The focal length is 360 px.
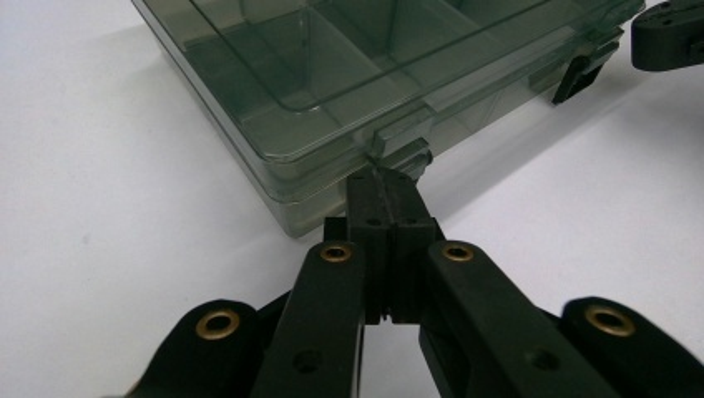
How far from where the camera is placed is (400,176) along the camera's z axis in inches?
3.86

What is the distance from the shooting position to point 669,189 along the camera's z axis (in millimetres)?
156

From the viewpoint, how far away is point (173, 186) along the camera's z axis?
0.14 m

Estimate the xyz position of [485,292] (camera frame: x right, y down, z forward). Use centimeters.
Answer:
(2.3, 1.6, 6.2)

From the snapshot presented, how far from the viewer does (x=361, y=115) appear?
0.10 metres

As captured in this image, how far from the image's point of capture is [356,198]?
89mm

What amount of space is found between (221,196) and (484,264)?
0.10 metres

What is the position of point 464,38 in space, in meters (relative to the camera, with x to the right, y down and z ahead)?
(0.037, -0.053, 0.118)

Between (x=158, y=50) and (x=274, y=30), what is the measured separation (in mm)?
82

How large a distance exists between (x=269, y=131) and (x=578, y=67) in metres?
0.14

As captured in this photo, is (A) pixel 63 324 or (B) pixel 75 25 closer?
(A) pixel 63 324

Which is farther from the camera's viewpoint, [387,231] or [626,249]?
[626,249]

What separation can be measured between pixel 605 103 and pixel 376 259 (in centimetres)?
17.1

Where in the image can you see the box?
[332,75]

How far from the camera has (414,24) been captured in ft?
0.52

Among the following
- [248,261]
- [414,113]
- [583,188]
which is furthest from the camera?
[583,188]

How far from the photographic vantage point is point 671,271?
136 millimetres

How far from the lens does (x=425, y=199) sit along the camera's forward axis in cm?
14.4
